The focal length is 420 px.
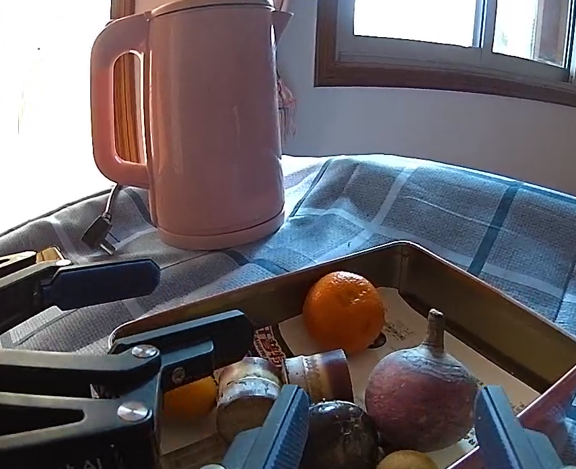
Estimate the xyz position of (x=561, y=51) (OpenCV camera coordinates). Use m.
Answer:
(1.088, -0.834, 1.352)

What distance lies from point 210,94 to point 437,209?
0.748 feet

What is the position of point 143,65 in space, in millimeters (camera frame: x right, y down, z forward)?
(-143, -159, 352)

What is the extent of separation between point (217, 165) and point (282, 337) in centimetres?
18.5

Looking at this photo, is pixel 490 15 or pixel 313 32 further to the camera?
pixel 490 15

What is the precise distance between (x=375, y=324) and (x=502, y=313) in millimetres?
73

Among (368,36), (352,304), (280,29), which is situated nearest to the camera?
(352,304)

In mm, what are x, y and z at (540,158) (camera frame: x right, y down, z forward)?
(969, -333, 1391)

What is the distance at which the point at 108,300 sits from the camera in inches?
6.97

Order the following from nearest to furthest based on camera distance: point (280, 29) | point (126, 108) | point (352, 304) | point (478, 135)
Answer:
point (352, 304)
point (280, 29)
point (126, 108)
point (478, 135)

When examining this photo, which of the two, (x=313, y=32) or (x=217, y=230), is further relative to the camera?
(x=313, y=32)

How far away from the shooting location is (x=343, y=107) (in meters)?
1.137

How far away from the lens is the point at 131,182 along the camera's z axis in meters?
0.397

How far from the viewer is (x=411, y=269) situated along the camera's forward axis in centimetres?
27.2

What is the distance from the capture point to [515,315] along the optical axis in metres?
0.196

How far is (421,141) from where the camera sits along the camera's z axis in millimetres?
1240

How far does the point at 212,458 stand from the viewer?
0.173 m

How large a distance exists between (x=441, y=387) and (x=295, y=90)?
3.400 ft

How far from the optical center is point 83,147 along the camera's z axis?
3.387 feet

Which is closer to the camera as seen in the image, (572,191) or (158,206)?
(158,206)

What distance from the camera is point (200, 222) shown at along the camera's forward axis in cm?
37.9

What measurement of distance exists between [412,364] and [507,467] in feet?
0.307

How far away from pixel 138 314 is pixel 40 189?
96.5 centimetres
